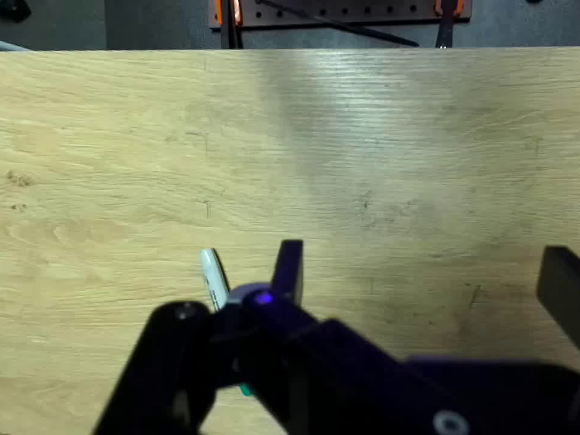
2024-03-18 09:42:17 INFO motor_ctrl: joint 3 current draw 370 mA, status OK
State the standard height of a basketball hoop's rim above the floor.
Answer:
10 feet (about 3.05 metres)
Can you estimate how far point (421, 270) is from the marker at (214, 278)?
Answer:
18.7 centimeters or so.
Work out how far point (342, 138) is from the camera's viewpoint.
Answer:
That's 37.1 centimeters.
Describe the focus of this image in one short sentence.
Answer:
The image is somewhat soft, with the dark gripper in the foreground looking blurry.
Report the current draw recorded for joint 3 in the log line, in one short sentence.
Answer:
The current draw recorded for joint 3 was 370 mA.
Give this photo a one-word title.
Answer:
Workbench
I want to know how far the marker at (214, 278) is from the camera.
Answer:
That's 41.5 centimeters.
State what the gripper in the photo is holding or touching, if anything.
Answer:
The gripper partly covers a pen-like object on the table, but it isn't clear whether it is touching it.
